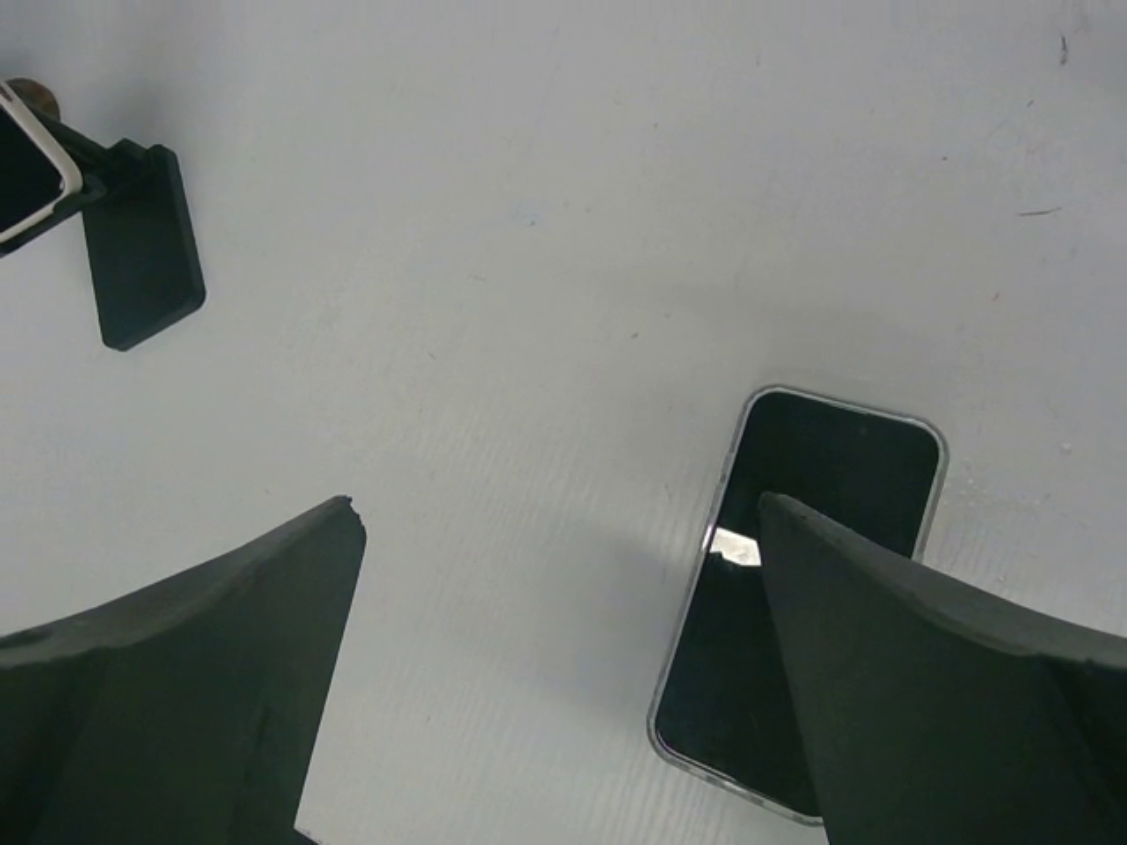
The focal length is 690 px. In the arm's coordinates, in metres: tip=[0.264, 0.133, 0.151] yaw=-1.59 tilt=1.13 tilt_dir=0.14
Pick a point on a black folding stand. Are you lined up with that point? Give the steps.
Black folding stand: at (147, 271)
Spot straight below the gripper: (670, 545)
Gap right in the picture ≈ -0.294 m
Gap up in the picture ≈ 0.159 m
Picture right, in the arm's axes = (cos(yaw), sin(yaw)) = (cos(-1.59), sin(-1.59)) = (-0.019, -1.000)
Picture up, in the arm's axes = (-sin(yaw), cos(yaw)) = (1.000, -0.019)
Move = gap right × picture right + gap up × picture up = -0.294 × (-0.019, -1.000) + 0.159 × (1.000, -0.019) = (0.165, 0.291) m
Target = tip + move = (0.264, 0.133) + (0.165, 0.291) = (0.429, 0.424) m
Length of the move = √(0.165² + 0.291²) = 0.335 m
Lined up (within 0.02 m)? 0.335 ≥ 0.02, so no
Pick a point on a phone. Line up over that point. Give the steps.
Phone: at (867, 467)
Spot straight below the gripper: (670, 545)
Gap right in the picture ≈ 0.075 m
Gap up in the picture ≈ 0.027 m
Picture right, in the arm's axes = (cos(yaw), sin(yaw)) = (cos(-1.59), sin(-1.59)) = (-0.019, -1.000)
Picture up, in the arm's axes = (-sin(yaw), cos(yaw)) = (1.000, -0.019)
Move = gap right × picture right + gap up × picture up = 0.075 × (-0.019, -1.000) + 0.027 × (1.000, -0.019) = (0.026, -0.076) m
Target = tip + move = (0.264, 0.133) + (0.026, -0.076) = (0.290, 0.057) m
Length of the move = √(0.026² + (-0.076)²) = 0.080 m
Lined up already (within 0.02 m)? 0.080 ≥ 0.02, so no
